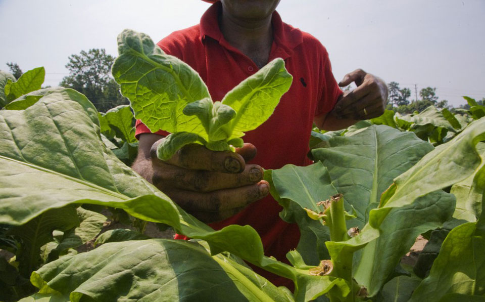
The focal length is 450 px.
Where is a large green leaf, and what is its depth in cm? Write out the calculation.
Position in the image: (152, 275)
Edges: (33, 273), (288, 296)
Size in the image = √((288 − 33)² + (296 − 273)²) = 256 px
Actual size ≈ 30.0 cm
Distance from the camera = focal length × actual size / size in the image = 450 × 30.0 / 256 = 52.7 cm
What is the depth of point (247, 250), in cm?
51.3
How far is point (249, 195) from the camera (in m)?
0.63
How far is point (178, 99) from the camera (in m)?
0.58
